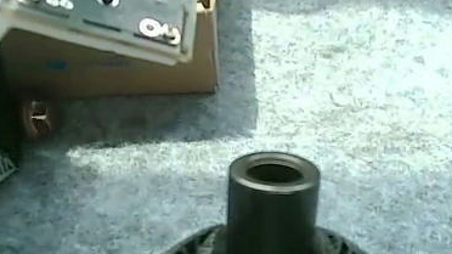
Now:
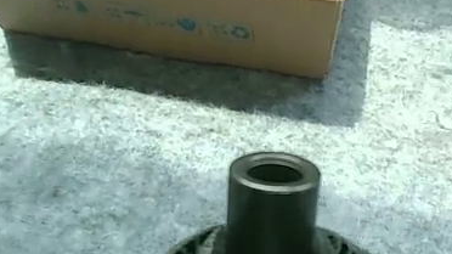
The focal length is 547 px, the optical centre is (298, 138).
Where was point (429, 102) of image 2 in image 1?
[322, 82]
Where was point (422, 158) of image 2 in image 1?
[320, 138]
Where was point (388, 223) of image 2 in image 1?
hidden
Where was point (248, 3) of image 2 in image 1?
hidden
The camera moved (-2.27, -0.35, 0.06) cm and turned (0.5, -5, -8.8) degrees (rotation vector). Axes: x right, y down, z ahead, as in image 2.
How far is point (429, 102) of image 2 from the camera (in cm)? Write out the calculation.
Match in image 1: (322, 82)
Lens distortion: small
Without the rotation = (322, 82) rotated by (-0.5, 5, 8.8) degrees = (378, 94)
Parallax in x = 378 - 429 = -51 px
Pixels from centre = 378 - 298 = 80 px
Depth = (focal length * move right - pixels from centre * move ahead) / parallax = (547 * (-2.27) - 80 * 0.06) / (-51) = (-1241.69 - 4.8) / (-51) = -1246.49 / (-51) = 24.4 cm
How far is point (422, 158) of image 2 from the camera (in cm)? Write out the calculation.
Match in image 1: (320, 138)
Lens distortion: small
Without the rotation = (320, 138) rotated by (-0.5, 5, 8.8) degrees = (367, 150)
Parallax in x = 367 - 422 = -55 px
Pixels from centre = 367 - 298 = 69 px
Depth = (focal length * move right - pixels from centre * move ahead) / parallax = (547 * (-2.27) - 69 * 0.06) / (-55) = (-1241.69 - 4.14) / (-55) = -1245.83 / (-55) = 22.7 cm
